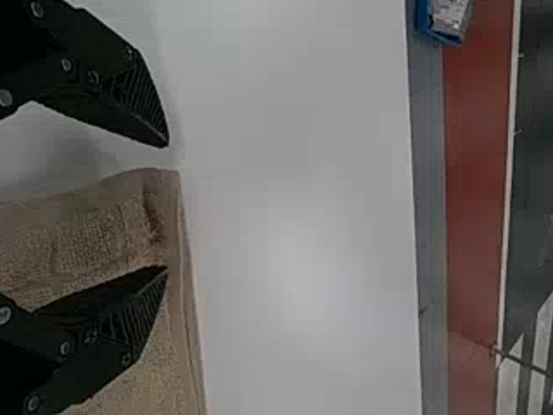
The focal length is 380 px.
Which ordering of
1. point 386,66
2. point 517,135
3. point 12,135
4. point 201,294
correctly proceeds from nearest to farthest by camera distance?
point 12,135 < point 201,294 < point 386,66 < point 517,135

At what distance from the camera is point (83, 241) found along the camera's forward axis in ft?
0.663

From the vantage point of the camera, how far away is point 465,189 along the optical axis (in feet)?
7.290

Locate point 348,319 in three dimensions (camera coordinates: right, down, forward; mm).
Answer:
(71, 110, 365)

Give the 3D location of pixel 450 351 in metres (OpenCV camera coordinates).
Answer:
(1.212, 1.007, 2.519)

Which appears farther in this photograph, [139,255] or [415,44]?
[415,44]

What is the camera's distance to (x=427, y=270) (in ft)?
6.914

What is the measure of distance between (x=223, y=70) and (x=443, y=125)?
195.1 cm

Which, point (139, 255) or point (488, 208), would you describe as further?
point (488, 208)

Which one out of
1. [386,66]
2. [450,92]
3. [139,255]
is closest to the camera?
[139,255]

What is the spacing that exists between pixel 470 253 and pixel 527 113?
3.829 feet

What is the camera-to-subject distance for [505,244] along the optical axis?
2805 millimetres

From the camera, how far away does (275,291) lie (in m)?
0.300

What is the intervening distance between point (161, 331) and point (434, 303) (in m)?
2.312

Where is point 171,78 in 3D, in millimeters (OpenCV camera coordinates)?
(-60, -75, 220)

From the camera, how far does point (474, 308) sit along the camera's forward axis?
265.9cm

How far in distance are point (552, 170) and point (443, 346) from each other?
2.046 meters

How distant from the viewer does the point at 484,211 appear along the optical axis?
2.453 metres

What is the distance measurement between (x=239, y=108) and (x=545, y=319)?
4.935 meters

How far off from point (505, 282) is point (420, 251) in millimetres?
1500

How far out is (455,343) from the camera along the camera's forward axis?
2.547m

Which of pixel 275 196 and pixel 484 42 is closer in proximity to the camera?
pixel 275 196

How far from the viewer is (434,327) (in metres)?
2.298
